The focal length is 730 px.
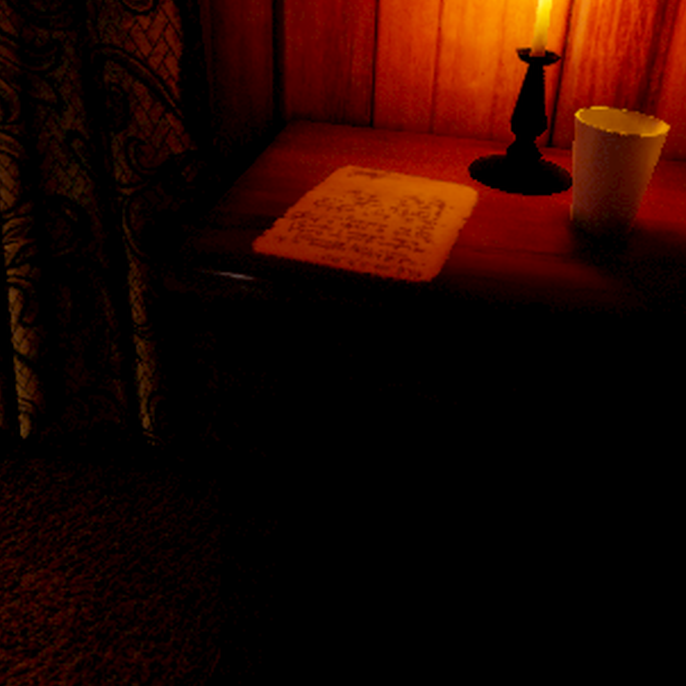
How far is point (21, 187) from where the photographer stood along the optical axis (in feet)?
3.88

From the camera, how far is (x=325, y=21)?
1.11m

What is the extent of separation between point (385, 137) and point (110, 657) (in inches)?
38.2

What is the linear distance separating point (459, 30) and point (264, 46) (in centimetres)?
32

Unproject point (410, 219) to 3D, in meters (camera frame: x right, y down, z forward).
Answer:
(0.09, -0.16, 0.87)

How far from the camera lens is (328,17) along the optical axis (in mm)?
1104

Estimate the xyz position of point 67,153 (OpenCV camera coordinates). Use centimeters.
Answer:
(-41, -30, 116)

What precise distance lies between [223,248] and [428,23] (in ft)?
1.81

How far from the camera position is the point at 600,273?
0.77 m

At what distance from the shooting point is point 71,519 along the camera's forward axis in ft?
5.28

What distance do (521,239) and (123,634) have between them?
1.00 meters

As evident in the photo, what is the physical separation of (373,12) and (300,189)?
364 mm

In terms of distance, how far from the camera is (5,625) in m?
1.42

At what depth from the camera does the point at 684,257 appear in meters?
0.81

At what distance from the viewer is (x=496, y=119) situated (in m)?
1.14

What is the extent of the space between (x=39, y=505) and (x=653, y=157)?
1.38 meters

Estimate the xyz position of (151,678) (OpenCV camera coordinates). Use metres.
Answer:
(-0.29, 0.52, 1.33)

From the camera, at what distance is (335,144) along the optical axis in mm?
1096
